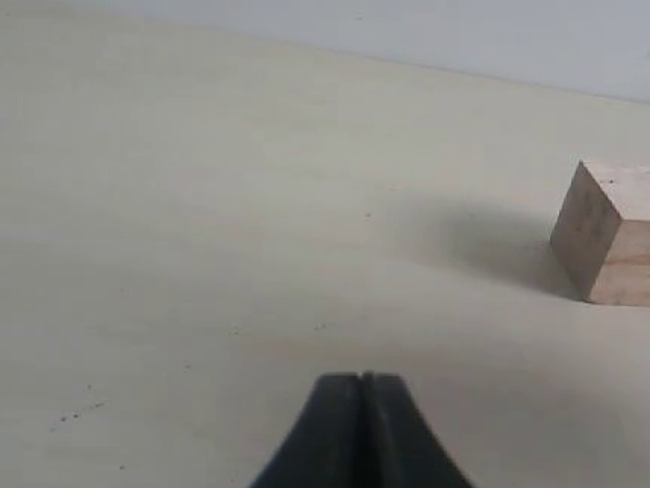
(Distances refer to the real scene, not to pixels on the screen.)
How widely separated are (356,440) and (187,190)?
0.38m

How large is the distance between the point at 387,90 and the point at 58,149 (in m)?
0.27

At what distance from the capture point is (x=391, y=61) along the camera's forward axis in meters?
0.67

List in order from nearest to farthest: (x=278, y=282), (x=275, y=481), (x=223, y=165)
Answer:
(x=275, y=481)
(x=278, y=282)
(x=223, y=165)

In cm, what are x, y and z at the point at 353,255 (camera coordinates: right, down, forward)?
(1.7, 0.7, 42.8)

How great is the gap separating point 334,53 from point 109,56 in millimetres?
191

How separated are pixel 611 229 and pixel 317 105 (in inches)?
10.60

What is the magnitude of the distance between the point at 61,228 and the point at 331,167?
17.6cm

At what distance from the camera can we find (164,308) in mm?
379

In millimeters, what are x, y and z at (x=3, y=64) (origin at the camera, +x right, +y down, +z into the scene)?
(-241, -135, 576)

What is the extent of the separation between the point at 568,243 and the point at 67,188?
0.978ft

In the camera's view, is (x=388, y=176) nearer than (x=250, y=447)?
No

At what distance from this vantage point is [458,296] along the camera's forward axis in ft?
1.34

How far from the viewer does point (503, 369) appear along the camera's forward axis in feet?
1.19

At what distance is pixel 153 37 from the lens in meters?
0.65

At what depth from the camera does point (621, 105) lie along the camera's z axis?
2.138ft

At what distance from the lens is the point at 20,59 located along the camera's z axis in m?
0.59

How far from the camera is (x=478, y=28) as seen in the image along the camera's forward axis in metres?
0.64

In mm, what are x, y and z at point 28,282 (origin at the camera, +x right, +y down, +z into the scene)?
(-149, 19, 387)

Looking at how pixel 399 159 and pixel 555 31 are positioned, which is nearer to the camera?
pixel 399 159

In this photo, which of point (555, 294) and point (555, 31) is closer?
point (555, 294)

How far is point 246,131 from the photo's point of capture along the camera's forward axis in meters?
0.53

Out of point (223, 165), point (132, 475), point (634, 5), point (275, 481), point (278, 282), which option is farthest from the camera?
point (634, 5)
